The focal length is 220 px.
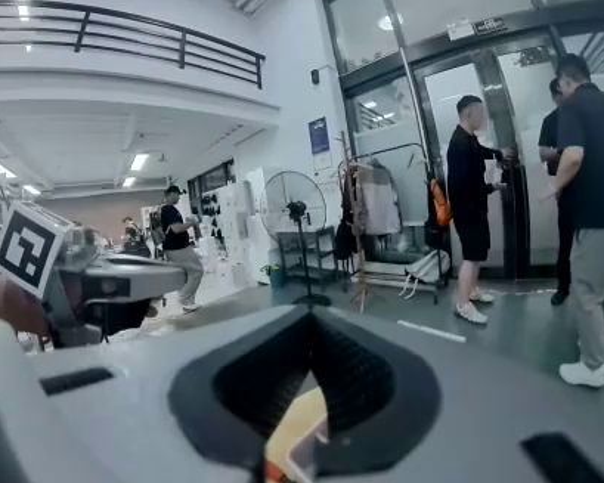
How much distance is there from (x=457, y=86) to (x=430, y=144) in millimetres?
698

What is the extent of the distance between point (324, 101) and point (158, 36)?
2.289m

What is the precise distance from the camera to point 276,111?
297.6 centimetres

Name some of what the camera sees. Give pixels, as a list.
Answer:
- red handle (273, 473)

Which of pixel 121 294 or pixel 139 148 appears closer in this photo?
pixel 121 294

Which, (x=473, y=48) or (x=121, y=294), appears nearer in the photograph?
(x=121, y=294)

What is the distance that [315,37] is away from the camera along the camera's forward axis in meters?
2.215

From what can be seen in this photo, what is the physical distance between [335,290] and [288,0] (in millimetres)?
4345

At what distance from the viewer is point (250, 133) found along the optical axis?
346.0 centimetres

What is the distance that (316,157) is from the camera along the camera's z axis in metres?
2.702

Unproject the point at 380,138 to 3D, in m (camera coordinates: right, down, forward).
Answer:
(0.952, -1.236, 2.400)

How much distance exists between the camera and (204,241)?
16.284 ft

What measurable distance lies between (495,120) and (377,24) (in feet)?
6.315

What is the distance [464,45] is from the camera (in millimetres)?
1375

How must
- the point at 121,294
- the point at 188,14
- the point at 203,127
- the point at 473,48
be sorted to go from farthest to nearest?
1. the point at 203,127
2. the point at 188,14
3. the point at 473,48
4. the point at 121,294

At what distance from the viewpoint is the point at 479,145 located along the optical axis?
1.270 metres

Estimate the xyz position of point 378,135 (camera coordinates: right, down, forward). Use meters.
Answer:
(0.939, -1.280, 2.406)

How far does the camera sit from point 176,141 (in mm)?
3570
